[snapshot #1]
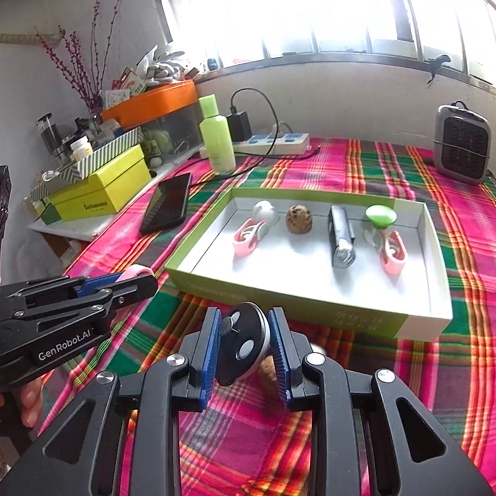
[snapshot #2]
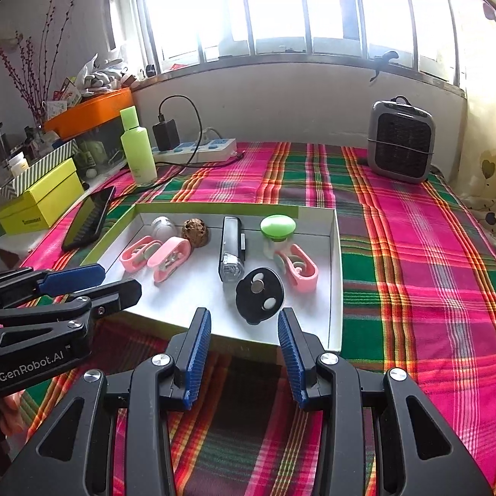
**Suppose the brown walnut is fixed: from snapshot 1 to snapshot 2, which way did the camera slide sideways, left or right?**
right

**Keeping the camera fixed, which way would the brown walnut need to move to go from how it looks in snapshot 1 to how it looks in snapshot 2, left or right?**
left

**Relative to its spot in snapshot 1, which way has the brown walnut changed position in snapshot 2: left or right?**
left

